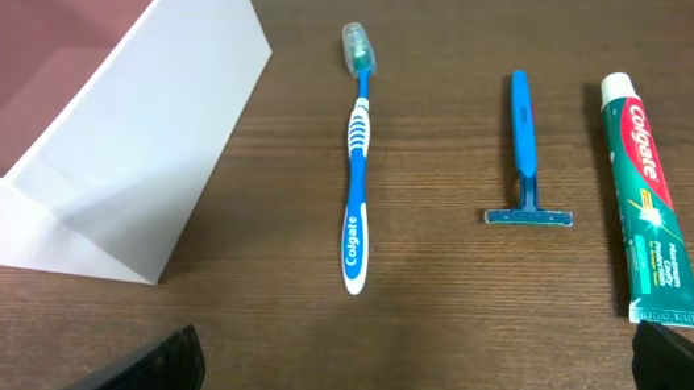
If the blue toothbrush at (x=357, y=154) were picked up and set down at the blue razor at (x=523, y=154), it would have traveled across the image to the right.
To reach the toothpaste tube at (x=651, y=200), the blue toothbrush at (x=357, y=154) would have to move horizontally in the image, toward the right.
